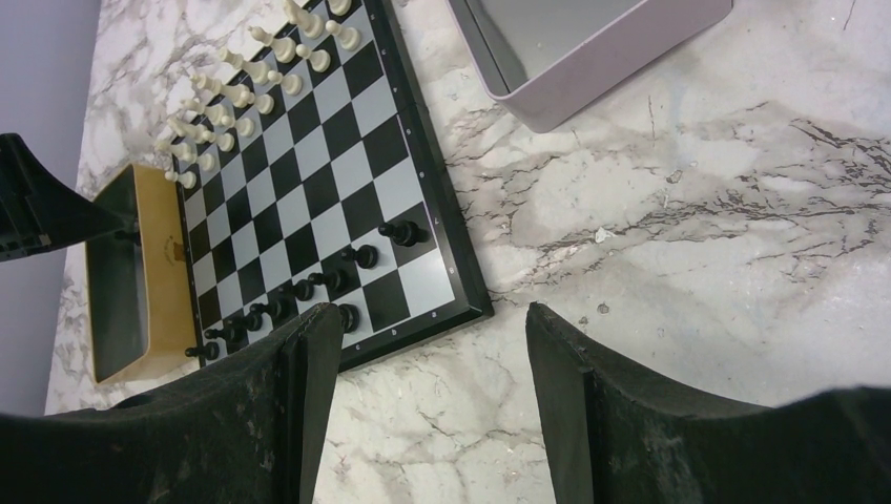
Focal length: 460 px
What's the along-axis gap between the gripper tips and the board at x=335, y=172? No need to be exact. 0.17 m.
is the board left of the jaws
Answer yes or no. Yes.
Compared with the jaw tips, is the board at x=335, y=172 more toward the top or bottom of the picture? Top.
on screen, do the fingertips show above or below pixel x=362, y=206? Below.
